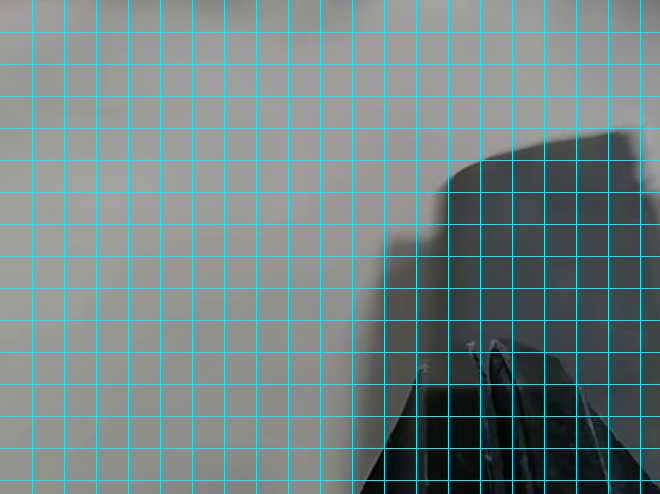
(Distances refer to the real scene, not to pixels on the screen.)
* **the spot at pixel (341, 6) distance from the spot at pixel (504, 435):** 10.2 inches
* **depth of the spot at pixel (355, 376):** 7.3 inches
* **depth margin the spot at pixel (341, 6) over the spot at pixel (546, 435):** 9.1 inches
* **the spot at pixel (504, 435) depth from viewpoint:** 2.7 inches
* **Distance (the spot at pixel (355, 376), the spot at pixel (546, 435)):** 4.8 inches
